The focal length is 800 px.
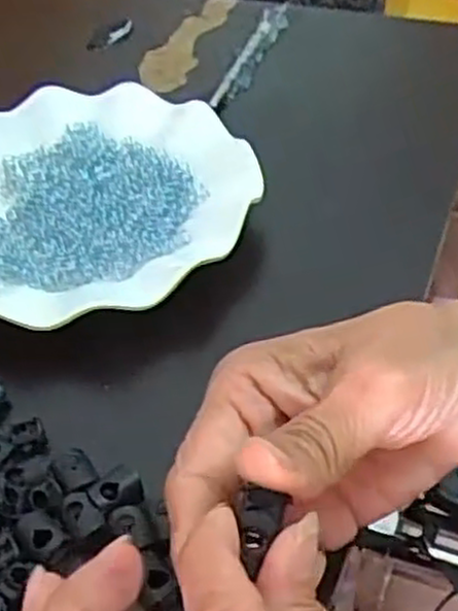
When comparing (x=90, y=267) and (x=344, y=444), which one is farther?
(x=90, y=267)

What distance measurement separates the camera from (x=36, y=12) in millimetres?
658

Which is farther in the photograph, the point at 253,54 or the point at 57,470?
the point at 253,54

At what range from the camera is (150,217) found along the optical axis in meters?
0.412

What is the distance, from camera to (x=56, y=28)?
2.163 feet

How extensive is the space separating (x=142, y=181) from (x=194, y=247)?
0.194 ft

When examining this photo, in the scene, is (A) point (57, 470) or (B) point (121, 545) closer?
(B) point (121, 545)

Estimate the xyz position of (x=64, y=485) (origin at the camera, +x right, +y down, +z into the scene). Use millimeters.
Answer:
(-65, 71, 313)

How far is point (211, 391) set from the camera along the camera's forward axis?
24.6cm

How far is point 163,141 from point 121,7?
0.204 m

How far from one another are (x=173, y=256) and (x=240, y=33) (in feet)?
0.807

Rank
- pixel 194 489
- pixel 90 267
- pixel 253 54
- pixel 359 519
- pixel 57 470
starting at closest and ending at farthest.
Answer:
pixel 194 489
pixel 359 519
pixel 57 470
pixel 90 267
pixel 253 54

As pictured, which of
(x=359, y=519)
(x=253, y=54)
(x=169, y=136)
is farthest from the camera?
(x=253, y=54)

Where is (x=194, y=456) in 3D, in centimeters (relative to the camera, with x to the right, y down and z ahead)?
(-1.0, 4.4, 22.9)

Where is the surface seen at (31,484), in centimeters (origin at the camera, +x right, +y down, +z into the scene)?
(-7.7, 7.0, 31.0)

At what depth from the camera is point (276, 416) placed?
0.242m

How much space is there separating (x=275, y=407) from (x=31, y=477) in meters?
0.120

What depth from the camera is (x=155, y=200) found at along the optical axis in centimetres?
41.9

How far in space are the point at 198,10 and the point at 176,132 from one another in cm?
17.7

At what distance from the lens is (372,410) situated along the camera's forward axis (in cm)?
22.5

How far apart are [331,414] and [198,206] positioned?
216 millimetres

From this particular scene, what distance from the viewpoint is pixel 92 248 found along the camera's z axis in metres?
0.402

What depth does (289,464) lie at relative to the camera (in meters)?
0.201
